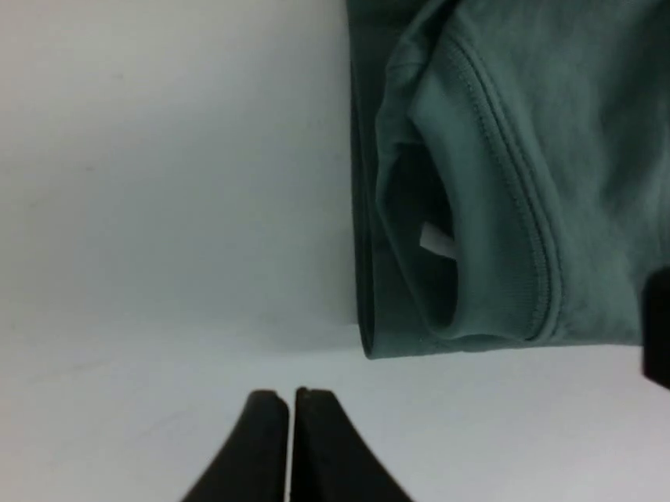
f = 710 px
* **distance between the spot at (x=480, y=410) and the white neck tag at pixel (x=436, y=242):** 7.6 centimeters
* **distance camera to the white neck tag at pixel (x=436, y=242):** 23.7 centimeters
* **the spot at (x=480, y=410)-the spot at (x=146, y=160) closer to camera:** the spot at (x=146, y=160)
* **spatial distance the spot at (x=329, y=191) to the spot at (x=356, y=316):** 4.7 centimeters
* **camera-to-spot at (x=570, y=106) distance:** 21.9 centimeters
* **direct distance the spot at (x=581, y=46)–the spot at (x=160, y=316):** 16.0 centimeters
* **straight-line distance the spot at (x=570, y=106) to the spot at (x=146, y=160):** 13.4 centimeters
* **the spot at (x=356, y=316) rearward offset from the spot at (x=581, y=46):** 3.8 centimeters
